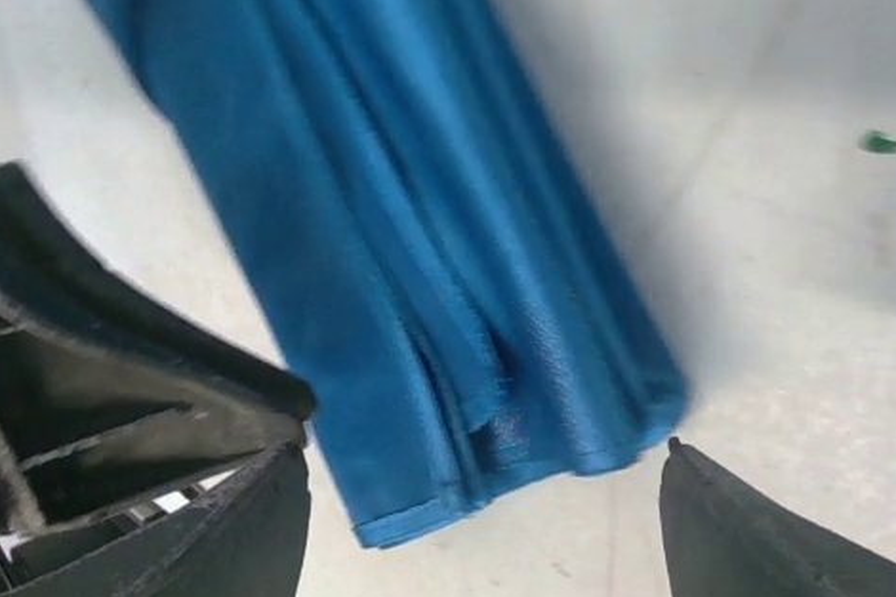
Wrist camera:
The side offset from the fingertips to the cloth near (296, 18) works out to fifty-eight millimetres left.
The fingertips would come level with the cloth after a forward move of one hundred sixty millimetres.
